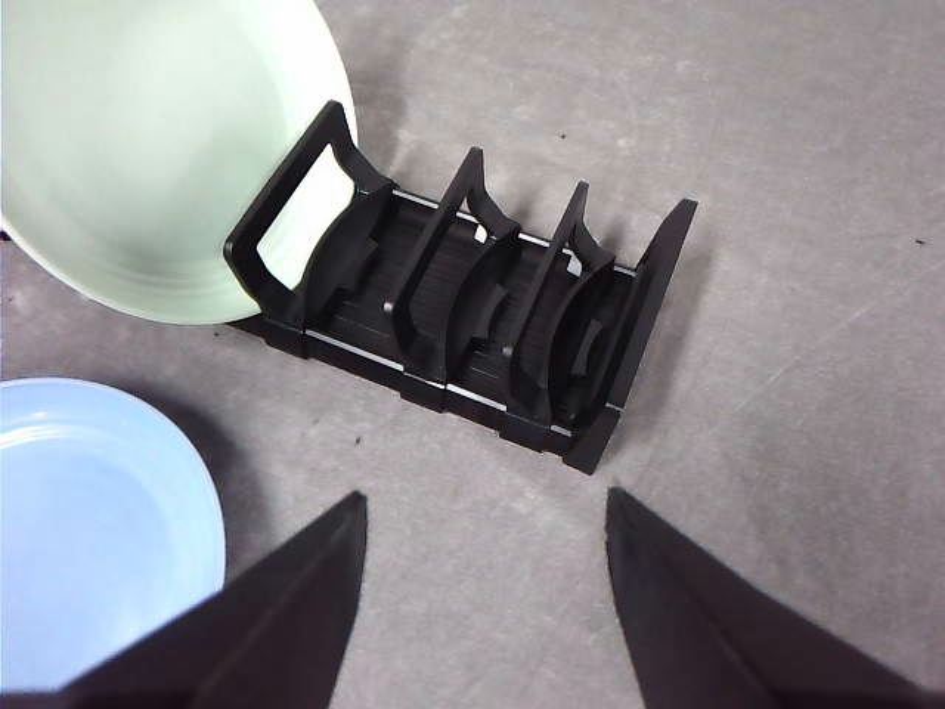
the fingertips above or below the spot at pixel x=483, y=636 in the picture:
above
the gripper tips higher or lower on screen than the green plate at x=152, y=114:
lower
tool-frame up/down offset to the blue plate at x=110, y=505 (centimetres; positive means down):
11.1
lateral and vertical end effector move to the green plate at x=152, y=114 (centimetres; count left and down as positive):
(16.2, -6.2)
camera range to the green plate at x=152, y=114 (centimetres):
32.6
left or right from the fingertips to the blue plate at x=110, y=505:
left
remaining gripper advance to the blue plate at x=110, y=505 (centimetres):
16.6
